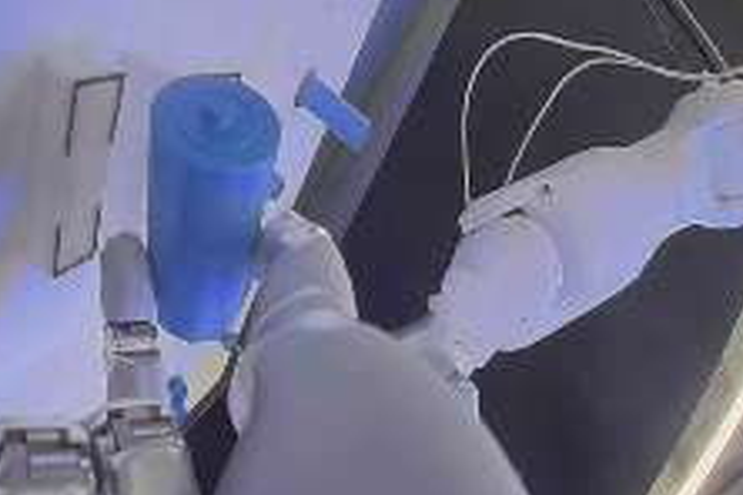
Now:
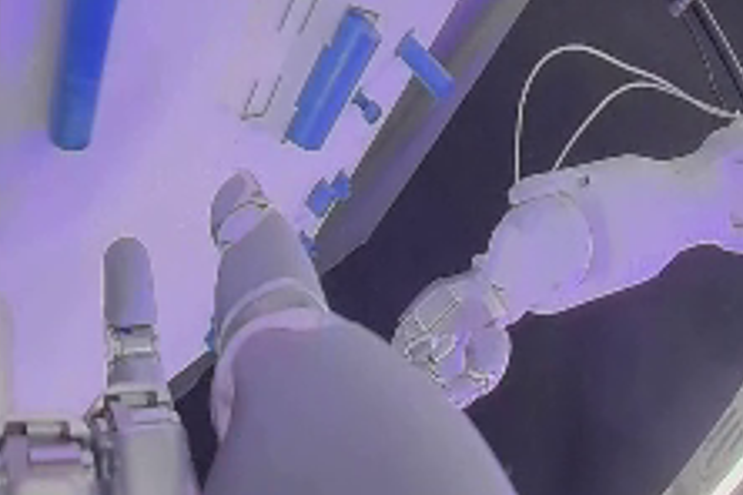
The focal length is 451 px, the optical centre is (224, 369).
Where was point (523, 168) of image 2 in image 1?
[474, 188]
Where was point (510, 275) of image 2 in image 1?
[469, 319]
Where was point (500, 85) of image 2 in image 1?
[440, 97]
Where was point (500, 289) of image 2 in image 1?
[456, 341]
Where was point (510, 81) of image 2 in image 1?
[445, 98]
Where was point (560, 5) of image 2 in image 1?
out of view
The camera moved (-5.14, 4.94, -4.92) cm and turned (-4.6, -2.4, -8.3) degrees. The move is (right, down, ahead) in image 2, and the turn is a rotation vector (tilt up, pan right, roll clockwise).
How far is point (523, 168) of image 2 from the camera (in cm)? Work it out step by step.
Same point in image 1: (474, 188)
Lens distortion: too large to triangulate
Depth by eye ~ 65.8 cm
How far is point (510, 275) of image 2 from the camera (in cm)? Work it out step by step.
Same point in image 1: (469, 319)
Lens distortion: too large to triangulate
Depth by eye ~ 39.5 cm
